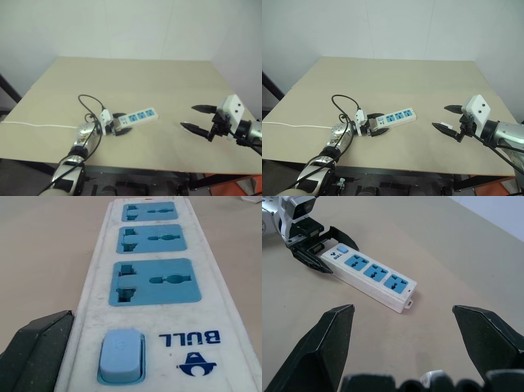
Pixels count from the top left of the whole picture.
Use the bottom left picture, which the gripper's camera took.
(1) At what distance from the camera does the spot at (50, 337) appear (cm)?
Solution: 8 centimeters
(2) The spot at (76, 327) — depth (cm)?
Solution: 9 centimeters
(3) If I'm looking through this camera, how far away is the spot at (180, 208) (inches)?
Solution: 7 inches
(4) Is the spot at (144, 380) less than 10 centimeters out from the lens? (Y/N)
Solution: Y
